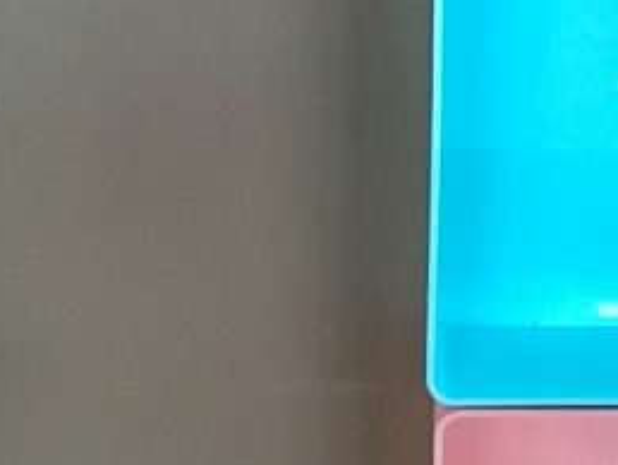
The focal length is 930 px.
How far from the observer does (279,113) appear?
0.567 meters

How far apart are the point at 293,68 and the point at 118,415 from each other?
256mm

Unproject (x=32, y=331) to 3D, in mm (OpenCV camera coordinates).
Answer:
(-180, 64, 605)

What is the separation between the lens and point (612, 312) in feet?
1.936

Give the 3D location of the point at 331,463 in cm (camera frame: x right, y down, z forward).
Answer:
(1.5, 15.2, 61.9)

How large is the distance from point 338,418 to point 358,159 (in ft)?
0.561

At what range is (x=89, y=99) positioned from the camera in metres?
0.569

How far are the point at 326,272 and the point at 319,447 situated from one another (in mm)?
119

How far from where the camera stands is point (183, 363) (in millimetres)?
606

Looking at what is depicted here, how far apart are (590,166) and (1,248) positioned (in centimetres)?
37.4

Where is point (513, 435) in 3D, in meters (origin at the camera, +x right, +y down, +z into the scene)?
(0.133, 0.131, 0.608)

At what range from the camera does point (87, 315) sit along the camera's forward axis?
1.972ft

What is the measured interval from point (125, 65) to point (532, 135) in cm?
25.3

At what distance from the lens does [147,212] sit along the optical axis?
584 millimetres

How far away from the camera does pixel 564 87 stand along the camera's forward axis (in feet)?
1.833

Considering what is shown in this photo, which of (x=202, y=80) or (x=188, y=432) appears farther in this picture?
(x=188, y=432)

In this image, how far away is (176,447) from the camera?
24.43 inches

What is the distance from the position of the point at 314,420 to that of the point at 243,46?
245 millimetres

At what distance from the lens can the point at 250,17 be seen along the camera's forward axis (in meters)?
0.554
